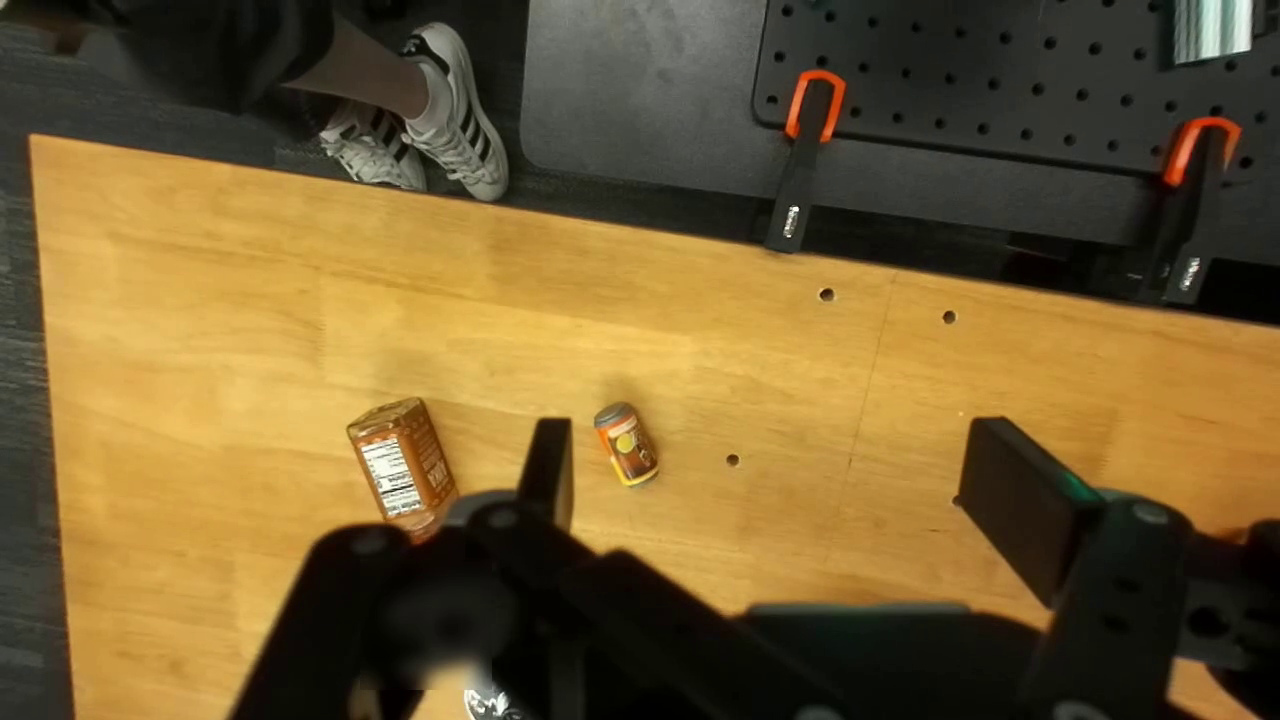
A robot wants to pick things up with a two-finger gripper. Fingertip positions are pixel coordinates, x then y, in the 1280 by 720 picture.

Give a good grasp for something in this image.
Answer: [[599, 450], [660, 426]]

